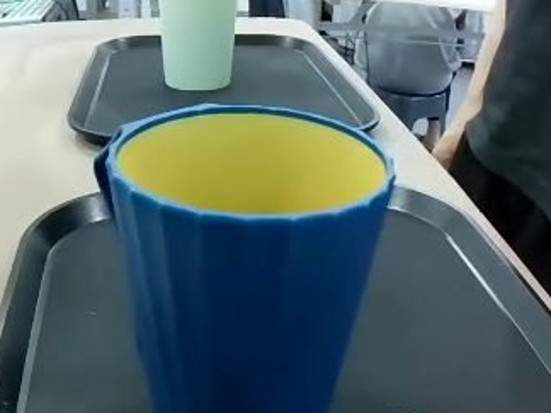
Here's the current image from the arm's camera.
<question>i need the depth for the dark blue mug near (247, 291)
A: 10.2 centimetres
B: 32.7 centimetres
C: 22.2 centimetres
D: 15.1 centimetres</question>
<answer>D: 15.1 centimetres</answer>
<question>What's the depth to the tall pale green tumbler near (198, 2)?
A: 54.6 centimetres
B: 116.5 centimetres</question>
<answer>A: 54.6 centimetres</answer>
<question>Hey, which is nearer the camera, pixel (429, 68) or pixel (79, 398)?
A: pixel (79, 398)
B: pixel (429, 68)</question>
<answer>A: pixel (79, 398)</answer>
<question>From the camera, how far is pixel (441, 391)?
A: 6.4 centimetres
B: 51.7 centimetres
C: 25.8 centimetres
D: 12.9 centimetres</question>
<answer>C: 25.8 centimetres</answer>
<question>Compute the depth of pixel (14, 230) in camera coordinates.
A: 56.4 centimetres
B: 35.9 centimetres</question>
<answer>B: 35.9 centimetres</answer>
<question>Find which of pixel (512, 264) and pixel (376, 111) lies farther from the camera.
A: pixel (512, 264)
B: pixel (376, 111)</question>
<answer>B: pixel (376, 111)</answer>
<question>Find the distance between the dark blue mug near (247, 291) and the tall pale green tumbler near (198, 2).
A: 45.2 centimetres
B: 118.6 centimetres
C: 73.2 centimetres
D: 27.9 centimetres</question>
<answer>A: 45.2 centimetres</answer>
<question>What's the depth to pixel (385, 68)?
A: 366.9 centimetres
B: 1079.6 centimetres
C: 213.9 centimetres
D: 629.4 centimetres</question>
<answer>C: 213.9 centimetres</answer>
